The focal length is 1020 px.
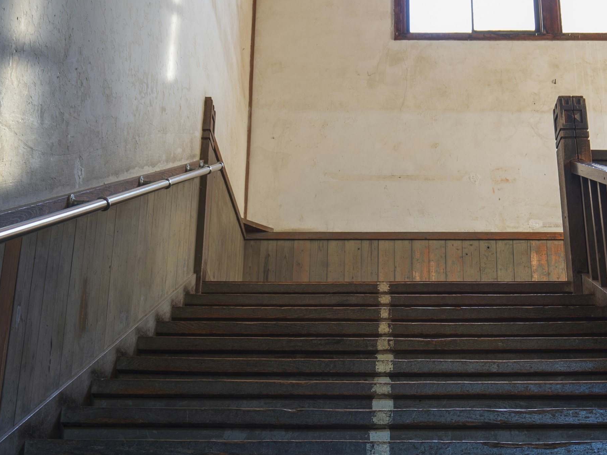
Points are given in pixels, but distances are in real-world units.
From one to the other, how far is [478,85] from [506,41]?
463 mm

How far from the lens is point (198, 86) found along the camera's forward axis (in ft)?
18.5

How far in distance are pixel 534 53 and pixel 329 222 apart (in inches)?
84.5

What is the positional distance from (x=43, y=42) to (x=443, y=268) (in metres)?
4.57

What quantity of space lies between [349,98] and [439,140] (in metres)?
0.78

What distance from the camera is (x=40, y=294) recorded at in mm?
3128

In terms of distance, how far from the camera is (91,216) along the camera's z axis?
3.64 metres

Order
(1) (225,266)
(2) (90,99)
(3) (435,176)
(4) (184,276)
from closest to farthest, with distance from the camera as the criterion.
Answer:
(2) (90,99)
(4) (184,276)
(1) (225,266)
(3) (435,176)

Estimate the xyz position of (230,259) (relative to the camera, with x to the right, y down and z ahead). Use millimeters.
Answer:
(-466, 209, 6595)

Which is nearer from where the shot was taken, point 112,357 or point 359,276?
point 112,357

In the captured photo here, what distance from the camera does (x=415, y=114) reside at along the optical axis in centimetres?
787

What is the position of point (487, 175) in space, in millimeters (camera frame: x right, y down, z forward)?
(1392, -396, 7629)

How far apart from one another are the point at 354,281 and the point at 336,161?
2324 millimetres

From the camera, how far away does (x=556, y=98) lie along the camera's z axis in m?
6.88

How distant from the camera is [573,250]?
499 cm

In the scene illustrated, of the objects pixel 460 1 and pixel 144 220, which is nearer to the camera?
pixel 144 220

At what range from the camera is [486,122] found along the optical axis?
7792mm

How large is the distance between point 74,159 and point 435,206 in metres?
4.42

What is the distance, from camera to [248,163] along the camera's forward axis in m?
7.82

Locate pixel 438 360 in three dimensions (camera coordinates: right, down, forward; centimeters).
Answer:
(49, 48, 366)

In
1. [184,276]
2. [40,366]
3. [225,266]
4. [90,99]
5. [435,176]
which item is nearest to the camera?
[40,366]

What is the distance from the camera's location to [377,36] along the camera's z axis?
8.15 m

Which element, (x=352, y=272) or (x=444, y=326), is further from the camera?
(x=352, y=272)
